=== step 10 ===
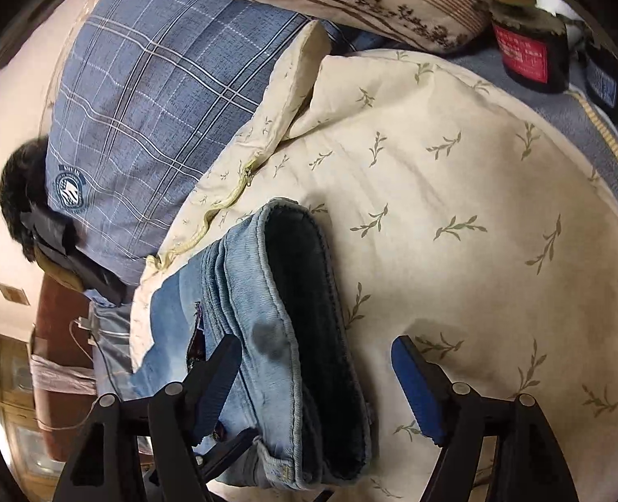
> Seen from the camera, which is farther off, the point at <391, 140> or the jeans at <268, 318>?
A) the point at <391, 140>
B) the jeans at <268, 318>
A
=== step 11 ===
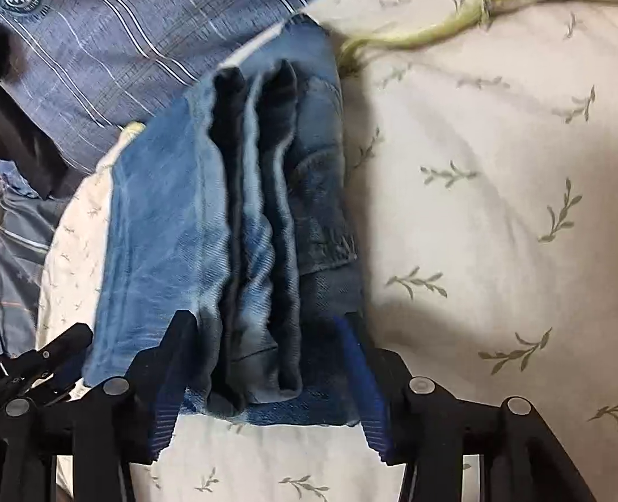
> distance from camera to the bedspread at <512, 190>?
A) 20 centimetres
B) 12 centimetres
B
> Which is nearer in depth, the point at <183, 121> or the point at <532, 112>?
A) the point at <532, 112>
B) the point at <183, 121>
A
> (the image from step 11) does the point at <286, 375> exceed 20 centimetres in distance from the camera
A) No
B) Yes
A
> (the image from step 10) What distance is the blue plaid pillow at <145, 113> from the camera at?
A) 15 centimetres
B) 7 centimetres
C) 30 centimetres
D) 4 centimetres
C
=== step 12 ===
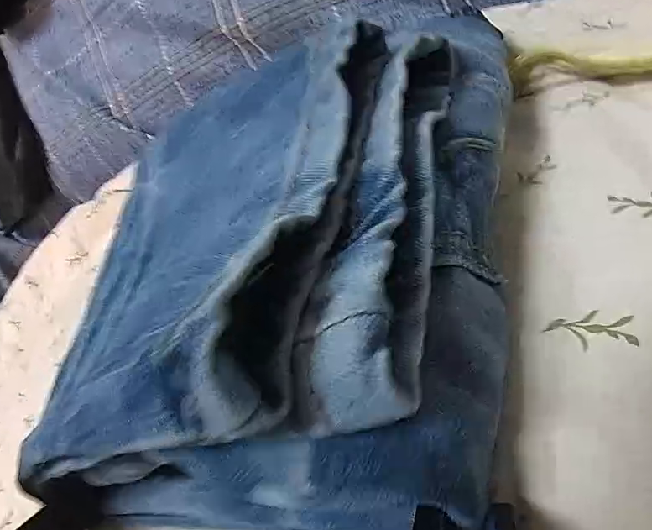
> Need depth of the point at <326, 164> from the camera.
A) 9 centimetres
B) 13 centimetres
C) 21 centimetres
B
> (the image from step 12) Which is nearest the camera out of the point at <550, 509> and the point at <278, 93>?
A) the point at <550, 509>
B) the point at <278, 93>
A
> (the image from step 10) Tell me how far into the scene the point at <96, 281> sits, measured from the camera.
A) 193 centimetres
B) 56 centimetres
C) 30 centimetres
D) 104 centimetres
B
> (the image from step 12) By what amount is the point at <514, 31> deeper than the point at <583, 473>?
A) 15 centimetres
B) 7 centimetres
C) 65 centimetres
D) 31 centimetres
A
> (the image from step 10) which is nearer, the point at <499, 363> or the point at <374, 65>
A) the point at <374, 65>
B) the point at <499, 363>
B
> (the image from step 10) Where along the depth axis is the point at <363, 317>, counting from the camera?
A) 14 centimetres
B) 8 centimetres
A
